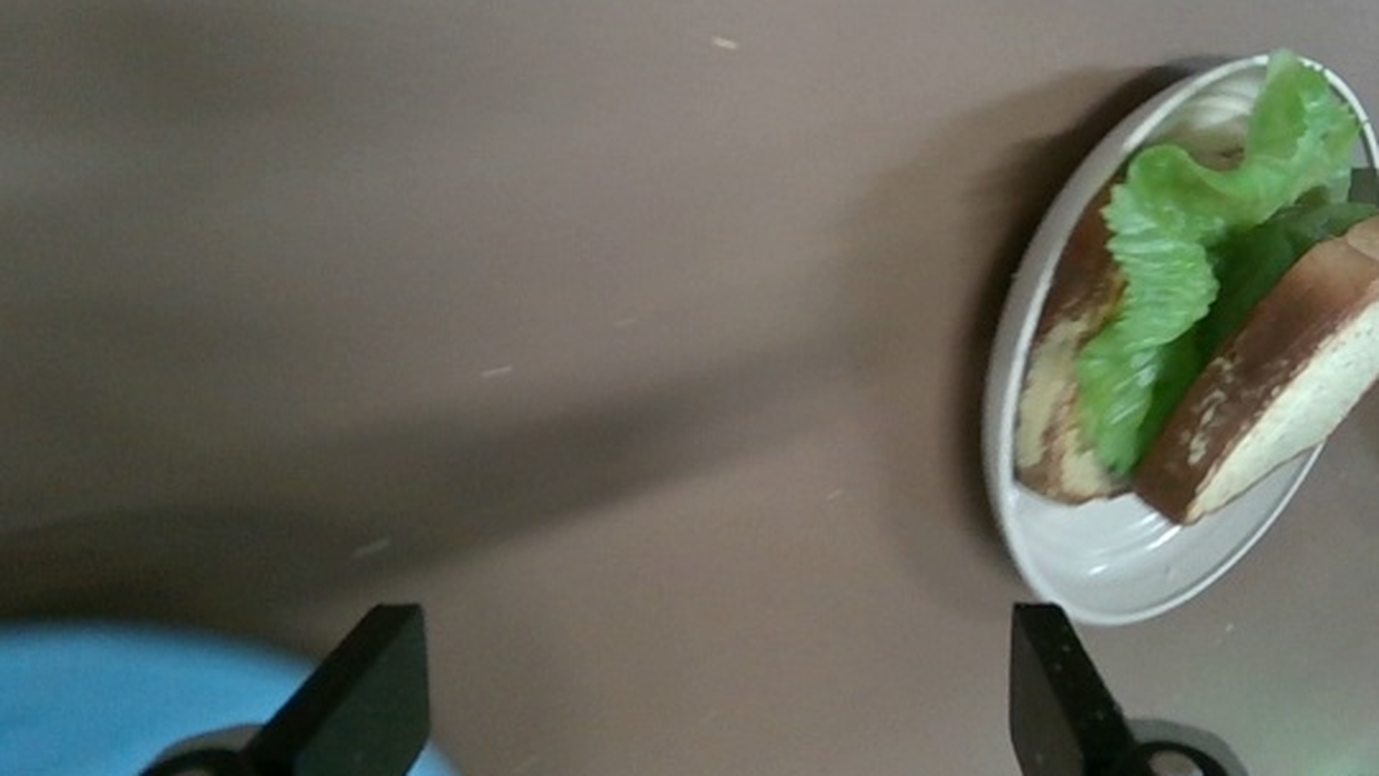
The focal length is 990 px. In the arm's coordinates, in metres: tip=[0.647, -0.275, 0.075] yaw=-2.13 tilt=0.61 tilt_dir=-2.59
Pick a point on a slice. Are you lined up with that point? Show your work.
Slice: at (1347, 310)
Where the gripper would land, going straight down: (545, 415)
Error right in the picture ≈ 0.180 m
Error up in the picture ≈ 0.012 m
Picture right, in the arm's axes = (cos(yaw), sin(yaw)) = (cos(-2.13), sin(-2.13)) = (-0.531, -0.848)
Picture up, in the arm's axes = (-sin(yaw), cos(yaw)) = (0.848, -0.531)
Move = error right · picture right + error up · picture up = 0.180 · (-0.531, -0.848) + 0.012 · (0.848, -0.531) = (-0.085, -0.159) m
Target = tip + move = (0.647, -0.275) + (-0.085, -0.159) = (0.562, -0.434) m
Distance to move = √((-0.085)² + (-0.159)²) = 0.180 m
Lined up (within 0.02 m)? 0.180 ≥ 0.02, so no
